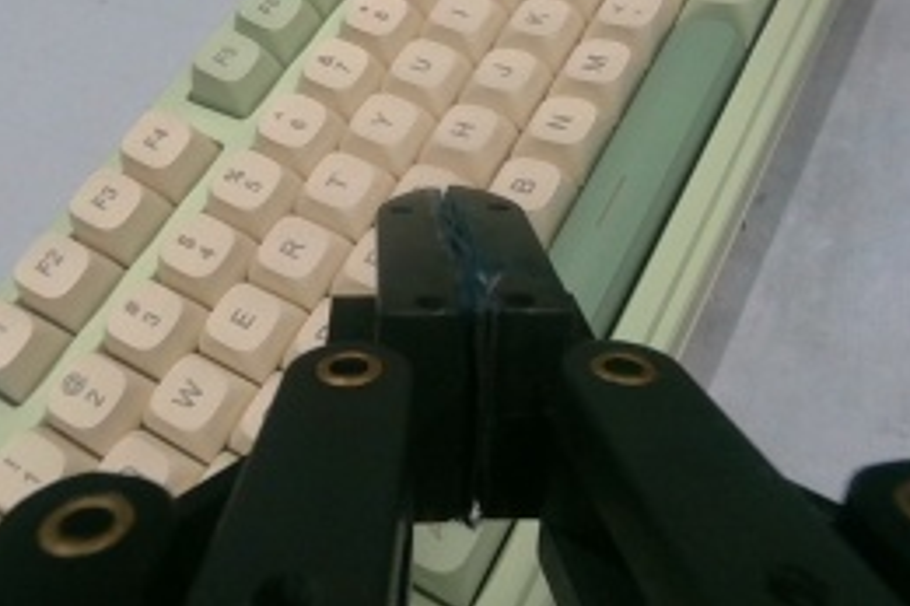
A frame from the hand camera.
[INFO] required jaw opening for the letter keys (centimeters): 1.7
[INFO] lens-to-letter keys distance (centimeters): 17.4
